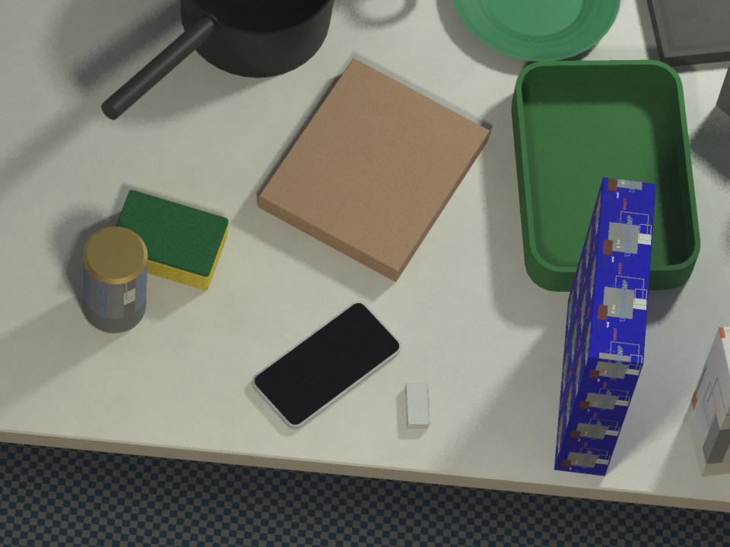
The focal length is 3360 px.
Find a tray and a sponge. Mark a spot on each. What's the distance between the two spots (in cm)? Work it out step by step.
Tray: at (592, 143), depth ≈ 365.3 cm
Sponge: at (176, 238), depth ≈ 352.3 cm
Gap across the image ≈ 45.7 cm
Depth gap = 365.3 - 352.3 = 13.0 cm
Distance = √(gap across the image² + depth gap²) = √(45.7² + 13.0²) = 47.5 cm
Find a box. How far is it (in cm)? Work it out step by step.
Pixel: (373, 169)
Edge pixels: (307, 125), (440, 212)
Size in the image = √((440 - 307)² + (212 - 125)²) = 159 px
Real size ≈ 17.4 cm
Distance from the camera = focal length · real size / size in the image = 3360 · 17.4 / 159 = 367.7 cm
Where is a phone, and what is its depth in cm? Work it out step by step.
Pixel: (326, 365)
Edge pixels: (270, 407), (381, 323)
Size in the image = √((381 - 270)² + (407 - 323)²) = 139 px
Real size ≈ 15.2 cm
Distance from the camera = focal length · real size / size in the image = 3360 · 15.2 / 139 = 367.4 cm
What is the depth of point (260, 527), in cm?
411.7
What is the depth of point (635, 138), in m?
3.659
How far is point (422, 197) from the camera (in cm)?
358.0
